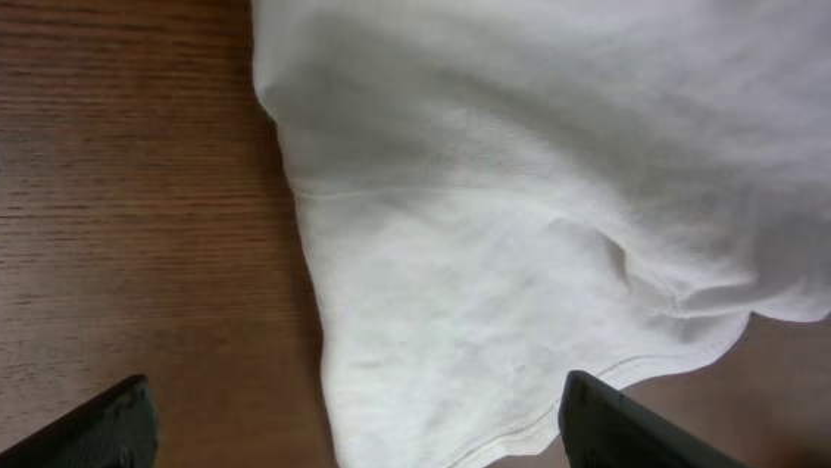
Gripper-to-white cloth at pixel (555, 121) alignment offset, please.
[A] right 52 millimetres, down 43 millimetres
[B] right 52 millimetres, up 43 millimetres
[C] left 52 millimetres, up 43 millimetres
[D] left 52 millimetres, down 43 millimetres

[B]

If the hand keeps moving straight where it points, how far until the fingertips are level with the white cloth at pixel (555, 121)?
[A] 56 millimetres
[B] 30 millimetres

[A]

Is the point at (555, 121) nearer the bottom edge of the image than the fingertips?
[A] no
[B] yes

[A]

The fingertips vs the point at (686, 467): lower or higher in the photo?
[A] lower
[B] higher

[B]

